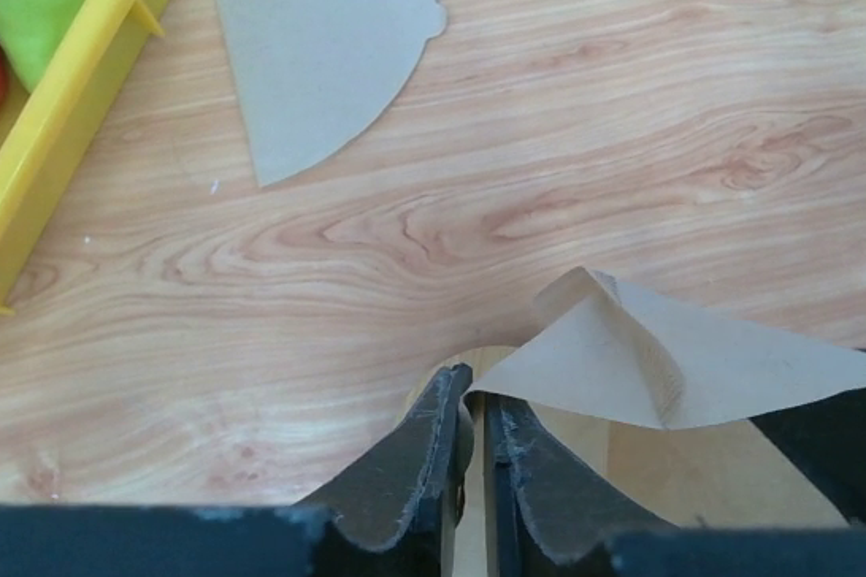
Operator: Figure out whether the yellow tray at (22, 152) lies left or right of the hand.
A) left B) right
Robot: A) left
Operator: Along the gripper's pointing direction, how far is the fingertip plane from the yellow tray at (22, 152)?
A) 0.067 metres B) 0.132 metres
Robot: B) 0.132 metres
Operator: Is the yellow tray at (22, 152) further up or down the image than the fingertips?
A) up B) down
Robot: A) up
